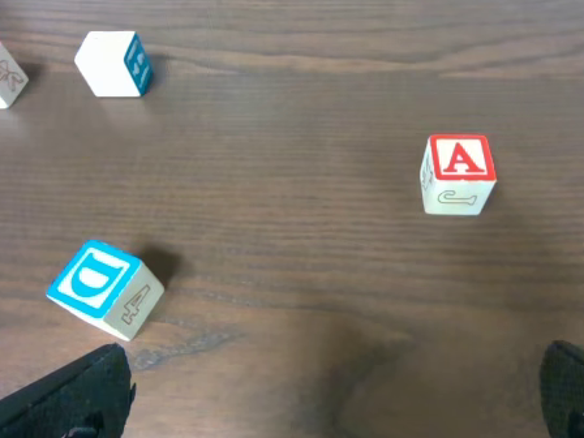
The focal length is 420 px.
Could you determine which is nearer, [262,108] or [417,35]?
[262,108]

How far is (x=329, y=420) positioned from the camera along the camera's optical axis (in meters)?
0.173

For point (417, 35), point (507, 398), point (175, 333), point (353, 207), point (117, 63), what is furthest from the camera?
point (417, 35)

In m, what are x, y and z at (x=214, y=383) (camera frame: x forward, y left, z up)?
(0.185, 0.033, -0.071)

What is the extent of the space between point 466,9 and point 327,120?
0.156 meters

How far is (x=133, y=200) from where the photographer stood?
24.3cm

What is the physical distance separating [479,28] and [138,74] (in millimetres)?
241

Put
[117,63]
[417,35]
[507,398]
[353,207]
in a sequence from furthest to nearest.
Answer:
1. [417,35]
2. [117,63]
3. [353,207]
4. [507,398]

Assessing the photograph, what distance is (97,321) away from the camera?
0.576ft

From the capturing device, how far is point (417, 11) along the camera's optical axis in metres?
0.316

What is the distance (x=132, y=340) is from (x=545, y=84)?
28.8 cm

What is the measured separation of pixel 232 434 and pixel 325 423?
0.125 feet

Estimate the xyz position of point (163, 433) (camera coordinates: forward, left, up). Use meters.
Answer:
(0.177, 0.052, -0.088)

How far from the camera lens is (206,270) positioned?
0.706ft

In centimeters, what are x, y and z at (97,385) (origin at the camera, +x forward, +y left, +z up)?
(8.5, 3.8, -3.2)

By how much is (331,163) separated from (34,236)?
165mm

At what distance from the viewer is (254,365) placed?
188mm

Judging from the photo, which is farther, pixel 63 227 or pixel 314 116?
pixel 314 116

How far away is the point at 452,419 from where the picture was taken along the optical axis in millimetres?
168

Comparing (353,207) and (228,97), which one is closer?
(353,207)

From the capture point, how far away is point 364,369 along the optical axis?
0.182 meters

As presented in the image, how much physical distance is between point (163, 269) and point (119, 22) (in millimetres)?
223

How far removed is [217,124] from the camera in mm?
268
